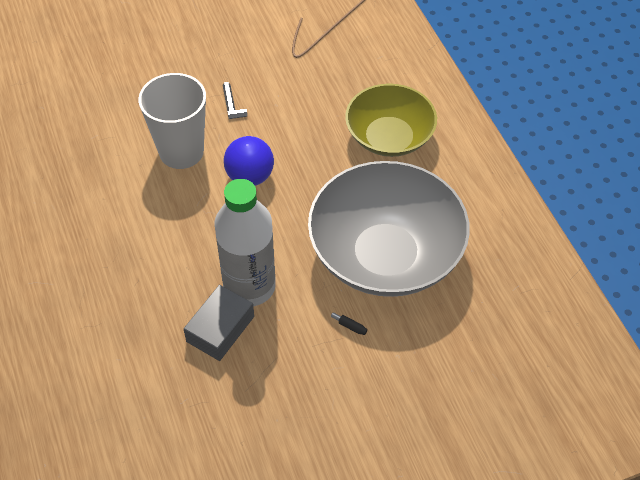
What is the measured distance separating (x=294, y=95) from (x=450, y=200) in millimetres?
261

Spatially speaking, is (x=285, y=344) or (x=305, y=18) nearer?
(x=285, y=344)

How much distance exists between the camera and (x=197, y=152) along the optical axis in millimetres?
1137

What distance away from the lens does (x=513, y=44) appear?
2.529 metres

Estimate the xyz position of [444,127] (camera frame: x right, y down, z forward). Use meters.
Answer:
(0.149, -0.134, 1.188)

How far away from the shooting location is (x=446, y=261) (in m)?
1.050

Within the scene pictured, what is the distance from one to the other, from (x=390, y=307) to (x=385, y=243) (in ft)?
0.259

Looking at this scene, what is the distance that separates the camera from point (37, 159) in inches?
45.54

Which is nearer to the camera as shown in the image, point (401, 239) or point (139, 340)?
point (139, 340)

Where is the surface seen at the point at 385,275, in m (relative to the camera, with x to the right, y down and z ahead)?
(0.070, 0.038, 1.062)

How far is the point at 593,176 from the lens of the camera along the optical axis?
228.6 centimetres

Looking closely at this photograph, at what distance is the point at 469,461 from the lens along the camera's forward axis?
94.7cm

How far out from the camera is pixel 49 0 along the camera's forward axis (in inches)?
51.61

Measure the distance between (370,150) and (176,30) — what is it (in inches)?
12.98

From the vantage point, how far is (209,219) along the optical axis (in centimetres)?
110.9

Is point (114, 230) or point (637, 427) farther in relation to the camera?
point (114, 230)

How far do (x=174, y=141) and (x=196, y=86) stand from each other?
0.067 metres
